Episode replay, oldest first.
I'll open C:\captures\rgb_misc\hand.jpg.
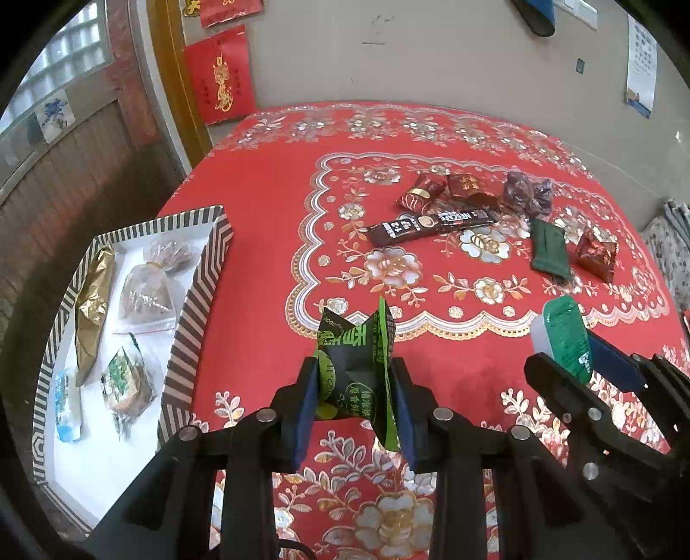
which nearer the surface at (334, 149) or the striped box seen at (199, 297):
The striped box seen at (199, 297).
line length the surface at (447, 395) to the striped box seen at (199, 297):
19 centimetres.
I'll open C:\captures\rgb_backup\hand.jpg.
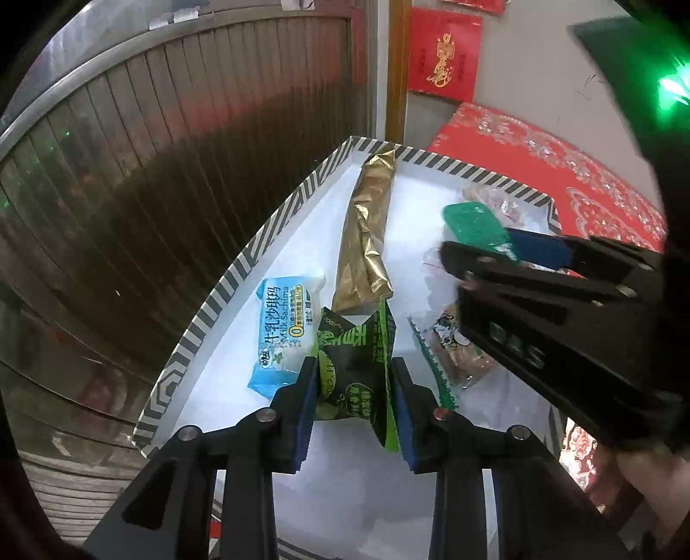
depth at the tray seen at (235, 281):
16 centimetres.
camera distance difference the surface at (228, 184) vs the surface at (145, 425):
20 centimetres.
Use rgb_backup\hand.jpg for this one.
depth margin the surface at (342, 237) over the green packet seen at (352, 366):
8 centimetres.
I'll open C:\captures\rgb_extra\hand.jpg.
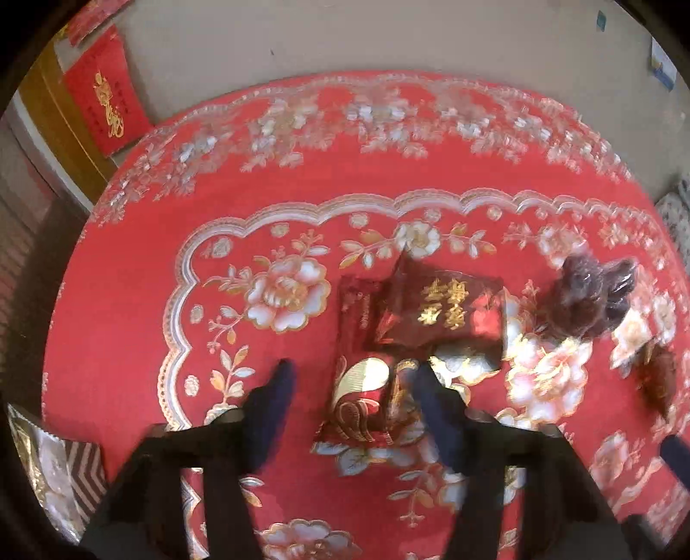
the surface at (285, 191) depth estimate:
18 centimetres.
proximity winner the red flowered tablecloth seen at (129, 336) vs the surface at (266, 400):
The surface at (266, 400).
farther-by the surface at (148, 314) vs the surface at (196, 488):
5 centimetres.
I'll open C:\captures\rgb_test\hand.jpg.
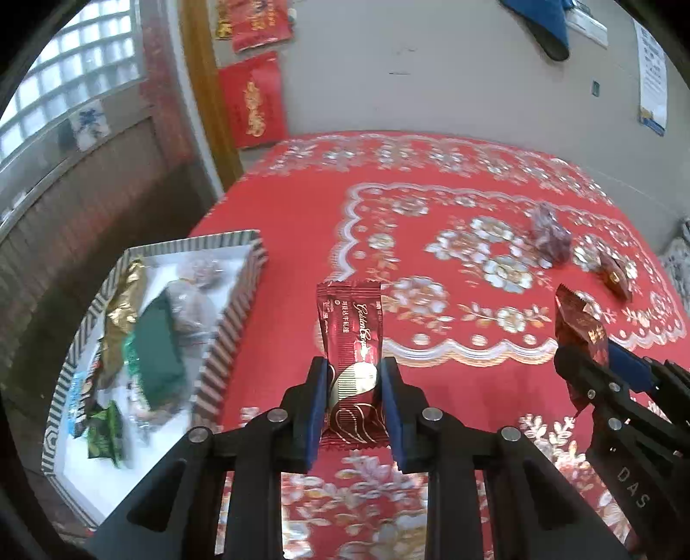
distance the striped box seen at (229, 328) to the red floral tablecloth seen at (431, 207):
28 centimetres.
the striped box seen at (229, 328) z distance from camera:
19 centimetres.
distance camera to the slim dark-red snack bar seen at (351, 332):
13 centimetres.
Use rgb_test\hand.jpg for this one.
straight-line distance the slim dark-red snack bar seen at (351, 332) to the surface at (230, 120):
74 centimetres.
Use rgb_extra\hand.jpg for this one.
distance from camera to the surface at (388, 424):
11 centimetres.
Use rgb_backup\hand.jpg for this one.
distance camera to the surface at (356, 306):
16 centimetres.
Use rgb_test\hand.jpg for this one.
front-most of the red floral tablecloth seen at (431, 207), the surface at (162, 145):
The red floral tablecloth seen at (431, 207).
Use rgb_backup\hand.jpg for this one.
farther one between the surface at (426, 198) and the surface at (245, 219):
The surface at (245, 219).
